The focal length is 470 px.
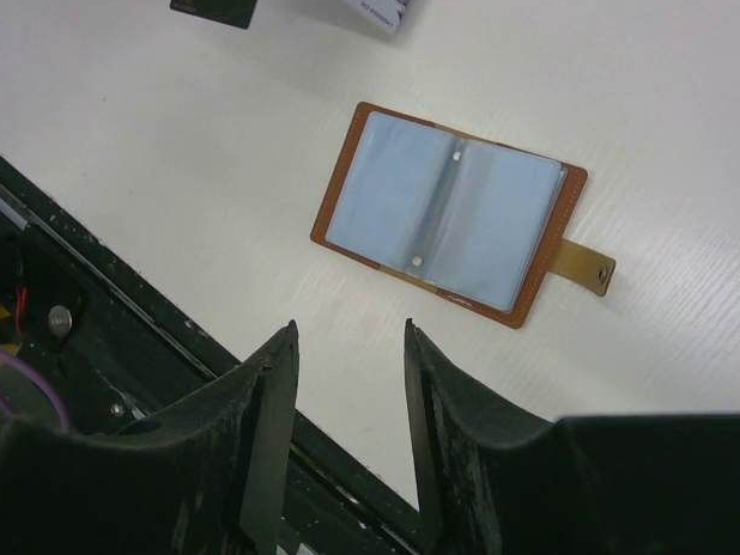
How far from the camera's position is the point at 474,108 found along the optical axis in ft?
0.989

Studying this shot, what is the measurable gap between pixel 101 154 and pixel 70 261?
10.2 centimetres

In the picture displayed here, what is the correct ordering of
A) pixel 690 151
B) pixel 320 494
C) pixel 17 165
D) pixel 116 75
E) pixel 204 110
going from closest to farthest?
pixel 690 151
pixel 320 494
pixel 204 110
pixel 116 75
pixel 17 165

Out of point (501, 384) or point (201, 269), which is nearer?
point (501, 384)

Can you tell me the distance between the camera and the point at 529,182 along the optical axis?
0.920 ft

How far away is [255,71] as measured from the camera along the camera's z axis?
1.179 ft

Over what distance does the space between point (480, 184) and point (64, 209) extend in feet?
1.257

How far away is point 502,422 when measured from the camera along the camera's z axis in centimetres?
7.5

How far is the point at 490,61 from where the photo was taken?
0.976 feet

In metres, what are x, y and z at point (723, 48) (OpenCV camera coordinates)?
(0.193, -0.125, 0.254)

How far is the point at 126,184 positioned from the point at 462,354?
1.046ft

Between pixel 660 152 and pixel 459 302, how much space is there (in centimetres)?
14.4

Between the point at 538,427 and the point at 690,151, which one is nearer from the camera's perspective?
the point at 538,427

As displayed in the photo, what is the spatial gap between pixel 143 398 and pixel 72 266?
14.1cm

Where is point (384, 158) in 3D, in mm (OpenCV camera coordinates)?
(10, -80, 316)

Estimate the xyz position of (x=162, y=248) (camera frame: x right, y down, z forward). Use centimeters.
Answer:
(-17.5, -2.5, 39.3)

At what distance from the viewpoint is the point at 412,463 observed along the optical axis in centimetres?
32.1

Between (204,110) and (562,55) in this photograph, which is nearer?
(562,55)

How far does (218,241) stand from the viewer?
1.225ft

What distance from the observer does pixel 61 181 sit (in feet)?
1.428

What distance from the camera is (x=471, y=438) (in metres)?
0.064

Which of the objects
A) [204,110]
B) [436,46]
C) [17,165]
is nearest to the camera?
[436,46]
